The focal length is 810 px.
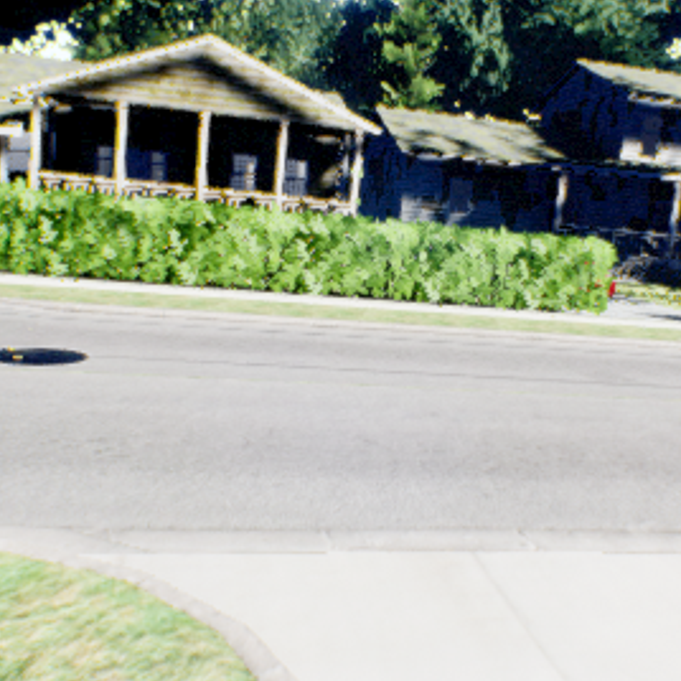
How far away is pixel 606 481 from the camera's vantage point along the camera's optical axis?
6842 millimetres

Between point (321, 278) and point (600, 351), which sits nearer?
point (600, 351)

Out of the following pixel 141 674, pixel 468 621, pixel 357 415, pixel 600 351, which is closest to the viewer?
pixel 141 674

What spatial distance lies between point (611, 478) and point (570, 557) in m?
1.92

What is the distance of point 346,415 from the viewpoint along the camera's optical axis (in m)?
8.33

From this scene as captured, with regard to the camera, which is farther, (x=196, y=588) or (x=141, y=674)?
(x=196, y=588)

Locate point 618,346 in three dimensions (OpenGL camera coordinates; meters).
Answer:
(5.21, -0.11, -14.81)

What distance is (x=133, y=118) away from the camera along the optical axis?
96.5 ft

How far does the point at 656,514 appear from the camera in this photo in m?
6.14

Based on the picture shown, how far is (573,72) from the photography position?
4119 centimetres

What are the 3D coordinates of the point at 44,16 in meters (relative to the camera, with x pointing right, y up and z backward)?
(-22.09, 24.50, -62.36)

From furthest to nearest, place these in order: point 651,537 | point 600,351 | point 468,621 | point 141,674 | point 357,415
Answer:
point 600,351 → point 357,415 → point 651,537 → point 468,621 → point 141,674

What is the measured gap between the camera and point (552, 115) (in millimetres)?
43950

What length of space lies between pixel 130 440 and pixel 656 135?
35.4m

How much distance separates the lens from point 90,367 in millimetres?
9548

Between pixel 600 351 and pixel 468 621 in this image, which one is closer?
pixel 468 621

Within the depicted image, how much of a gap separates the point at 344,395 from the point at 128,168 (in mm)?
22903

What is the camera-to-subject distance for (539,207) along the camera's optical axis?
36034 mm

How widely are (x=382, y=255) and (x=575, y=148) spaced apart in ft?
78.1

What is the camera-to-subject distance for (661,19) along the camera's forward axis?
49308mm

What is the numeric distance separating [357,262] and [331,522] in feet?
40.0

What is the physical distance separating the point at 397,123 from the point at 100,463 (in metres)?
32.8

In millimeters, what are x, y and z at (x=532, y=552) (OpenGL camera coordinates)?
(1263, -1375, -5252)
